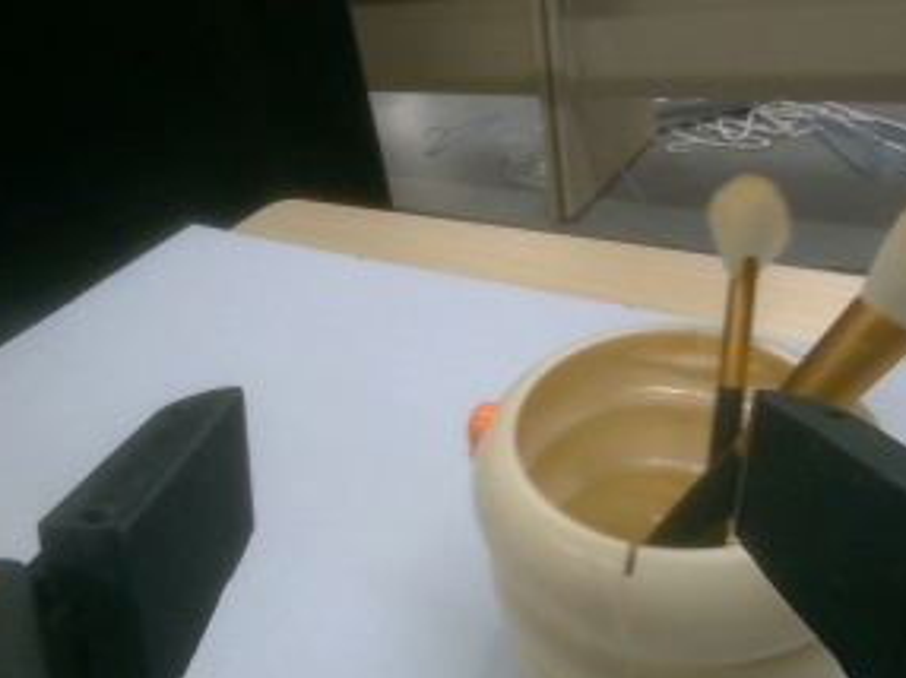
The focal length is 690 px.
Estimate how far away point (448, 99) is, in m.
2.70
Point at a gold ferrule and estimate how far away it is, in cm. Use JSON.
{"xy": [866, 340], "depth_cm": 15.2}
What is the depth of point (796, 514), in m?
0.09
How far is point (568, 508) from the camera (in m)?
0.23
